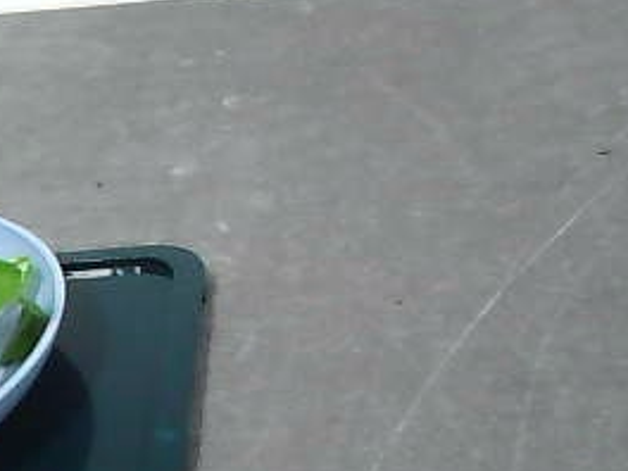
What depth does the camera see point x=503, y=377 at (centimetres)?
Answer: 34.9
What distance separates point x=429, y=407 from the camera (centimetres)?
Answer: 33.7
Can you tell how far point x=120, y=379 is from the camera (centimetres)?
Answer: 34.9
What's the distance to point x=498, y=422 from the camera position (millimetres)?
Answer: 329
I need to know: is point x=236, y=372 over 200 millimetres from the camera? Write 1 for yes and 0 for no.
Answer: 1
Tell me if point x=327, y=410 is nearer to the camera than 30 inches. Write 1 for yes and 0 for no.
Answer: 1
